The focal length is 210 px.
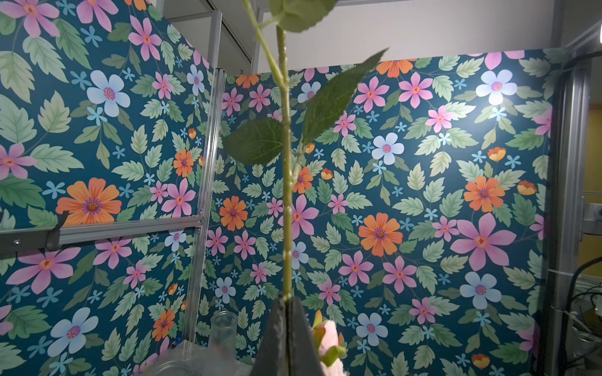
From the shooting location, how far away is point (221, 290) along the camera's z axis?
30.49 inches

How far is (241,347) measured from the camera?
0.738m

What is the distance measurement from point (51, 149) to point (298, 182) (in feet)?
1.892

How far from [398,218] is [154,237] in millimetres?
726

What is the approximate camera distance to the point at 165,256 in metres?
0.674

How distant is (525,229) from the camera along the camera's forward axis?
0.521 m

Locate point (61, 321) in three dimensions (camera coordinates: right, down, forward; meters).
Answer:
(-0.482, 0.259, 0.440)

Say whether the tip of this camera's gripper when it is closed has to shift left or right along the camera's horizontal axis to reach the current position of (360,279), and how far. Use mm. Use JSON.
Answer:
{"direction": "right", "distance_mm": 219}

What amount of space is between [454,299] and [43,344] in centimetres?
95.1

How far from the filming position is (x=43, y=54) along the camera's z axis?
370 mm

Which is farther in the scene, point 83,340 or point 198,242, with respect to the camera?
point 198,242

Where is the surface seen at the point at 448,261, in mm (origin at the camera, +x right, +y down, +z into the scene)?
(435, 181, 568)

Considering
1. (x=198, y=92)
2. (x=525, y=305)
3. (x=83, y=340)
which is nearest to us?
(x=83, y=340)

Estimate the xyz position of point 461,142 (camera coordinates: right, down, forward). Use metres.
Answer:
(0.471, -0.123, 0.569)

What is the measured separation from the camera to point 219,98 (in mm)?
808

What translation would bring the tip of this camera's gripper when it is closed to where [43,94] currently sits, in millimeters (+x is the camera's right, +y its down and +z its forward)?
(-443, -214, 283)

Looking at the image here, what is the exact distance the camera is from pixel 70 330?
45.7 cm

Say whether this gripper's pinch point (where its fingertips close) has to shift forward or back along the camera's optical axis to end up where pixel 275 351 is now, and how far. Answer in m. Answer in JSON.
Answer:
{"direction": "back", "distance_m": 0.031}

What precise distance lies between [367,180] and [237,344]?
2.277 ft

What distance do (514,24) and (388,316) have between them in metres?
0.900

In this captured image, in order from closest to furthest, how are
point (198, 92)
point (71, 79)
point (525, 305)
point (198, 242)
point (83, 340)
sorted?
point (71, 79), point (83, 340), point (525, 305), point (198, 92), point (198, 242)

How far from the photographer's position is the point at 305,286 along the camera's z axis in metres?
0.687

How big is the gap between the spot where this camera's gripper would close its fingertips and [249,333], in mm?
775

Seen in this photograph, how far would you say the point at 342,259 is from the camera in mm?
654

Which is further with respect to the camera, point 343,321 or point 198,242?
point 198,242

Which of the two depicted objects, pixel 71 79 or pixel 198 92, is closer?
pixel 71 79

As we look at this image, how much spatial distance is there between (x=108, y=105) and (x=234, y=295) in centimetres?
64.2
